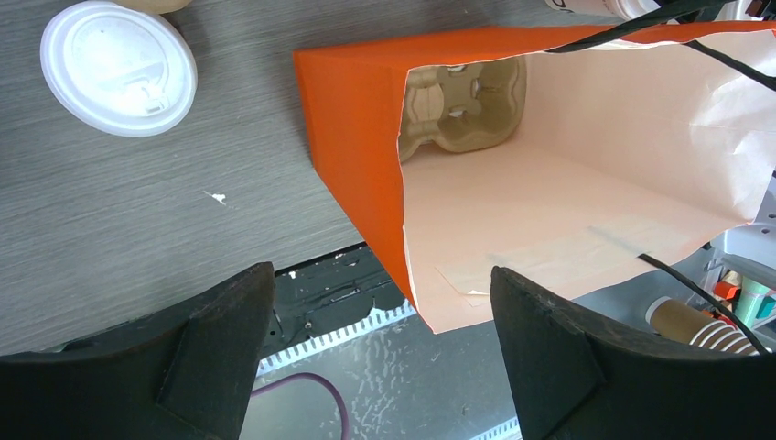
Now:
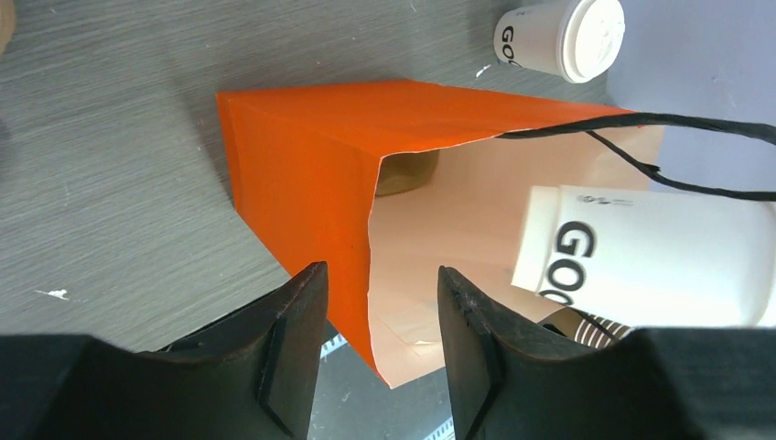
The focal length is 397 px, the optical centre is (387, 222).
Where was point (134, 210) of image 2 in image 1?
[288, 132]
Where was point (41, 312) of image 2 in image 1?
[205, 211]
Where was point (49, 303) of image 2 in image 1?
[211, 205]
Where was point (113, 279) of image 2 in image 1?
[261, 193]
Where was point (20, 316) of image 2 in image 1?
[190, 211]
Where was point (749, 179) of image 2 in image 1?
out of view
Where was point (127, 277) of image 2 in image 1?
[272, 193]
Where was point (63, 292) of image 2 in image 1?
[223, 197]
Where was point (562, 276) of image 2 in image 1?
moved
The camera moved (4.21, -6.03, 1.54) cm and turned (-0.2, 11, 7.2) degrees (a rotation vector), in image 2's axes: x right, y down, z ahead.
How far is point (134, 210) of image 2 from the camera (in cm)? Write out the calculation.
In image 1: (288, 132)
Lens distortion: small
With the camera's turn undone = (288, 132) rotated by (0.2, -11, -7.2) degrees = (190, 143)
Disparity in y = 143 - 210 = -67 px
Pixels from centre = 143 - 222 = -79 px
Depth = (focal length * move down - pixels from centre * move ahead) / disparity = (397 * (-6.03) - (-79) * 1.54) / (-67) = (-2393.91 - (-121.66)) / (-67) = -2272.25 / (-67) = 33.9 cm
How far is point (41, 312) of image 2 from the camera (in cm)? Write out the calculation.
In image 1: (205, 211)
Lens distortion: small
With the camera's turn undone = (205, 211) rotated by (0.2, -11, -7.2) degrees = (103, 239)
Disparity in y = 239 - 312 = -73 px
Pixels from centre = 239 - 222 = 17 px
Depth = (focal length * move down - pixels from centre * move ahead) / disparity = (397 * (-6.03) - 17 * 1.54) / (-73) = (-2393.91 - 26.18) / (-73) = -2420.09 / (-73) = 33.2 cm
